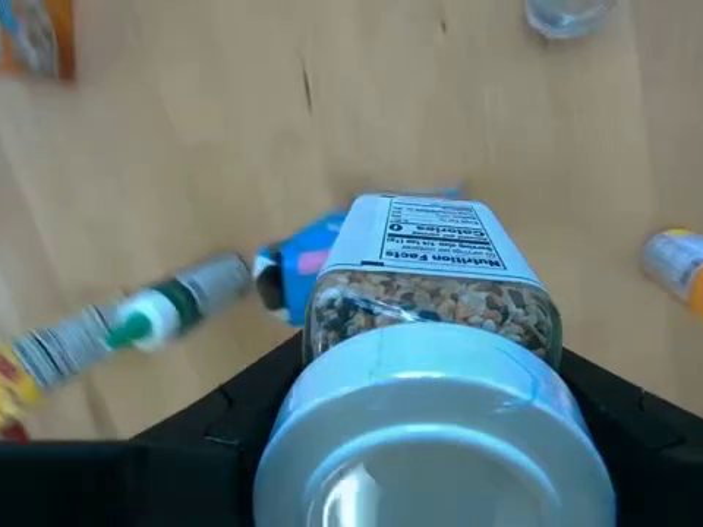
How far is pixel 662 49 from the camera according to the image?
24.8 cm

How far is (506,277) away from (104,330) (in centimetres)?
32.4

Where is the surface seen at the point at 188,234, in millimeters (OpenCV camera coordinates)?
(-116, -20, 341)

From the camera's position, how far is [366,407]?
0.06 meters

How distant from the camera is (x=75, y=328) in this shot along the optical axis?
12.31 inches

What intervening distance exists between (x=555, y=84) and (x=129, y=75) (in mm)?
272

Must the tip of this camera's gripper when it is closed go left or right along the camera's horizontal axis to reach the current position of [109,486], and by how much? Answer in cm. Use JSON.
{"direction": "left", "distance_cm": 3.2}

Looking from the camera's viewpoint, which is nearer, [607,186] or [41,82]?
[607,186]

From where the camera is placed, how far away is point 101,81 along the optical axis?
329mm

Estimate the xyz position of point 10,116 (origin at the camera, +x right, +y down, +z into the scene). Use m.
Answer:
(-0.248, -0.107, 0.352)

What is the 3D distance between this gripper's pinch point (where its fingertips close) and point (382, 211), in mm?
35

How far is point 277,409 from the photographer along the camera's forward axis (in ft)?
0.23

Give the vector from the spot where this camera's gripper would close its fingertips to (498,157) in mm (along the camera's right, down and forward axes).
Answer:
(74, -83, 171)

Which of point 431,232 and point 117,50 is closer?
point 431,232

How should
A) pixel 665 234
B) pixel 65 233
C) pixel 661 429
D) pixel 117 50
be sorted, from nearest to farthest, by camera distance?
pixel 661 429
pixel 665 234
pixel 117 50
pixel 65 233

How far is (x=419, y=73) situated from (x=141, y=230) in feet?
0.73

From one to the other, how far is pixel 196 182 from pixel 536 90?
225 mm

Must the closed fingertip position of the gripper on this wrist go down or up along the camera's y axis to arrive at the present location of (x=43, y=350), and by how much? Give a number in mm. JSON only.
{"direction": "down", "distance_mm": 32}

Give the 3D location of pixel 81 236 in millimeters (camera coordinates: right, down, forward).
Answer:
(-204, -20, 363)

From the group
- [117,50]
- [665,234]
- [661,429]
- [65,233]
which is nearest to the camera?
[661,429]

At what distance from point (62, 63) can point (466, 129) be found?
0.879 ft

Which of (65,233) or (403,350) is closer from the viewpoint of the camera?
(403,350)

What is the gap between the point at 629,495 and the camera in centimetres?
5.9

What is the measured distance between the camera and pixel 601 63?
0.26 m

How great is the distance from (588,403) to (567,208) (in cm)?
23.4

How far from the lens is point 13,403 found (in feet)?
0.85

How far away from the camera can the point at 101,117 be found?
1.099ft
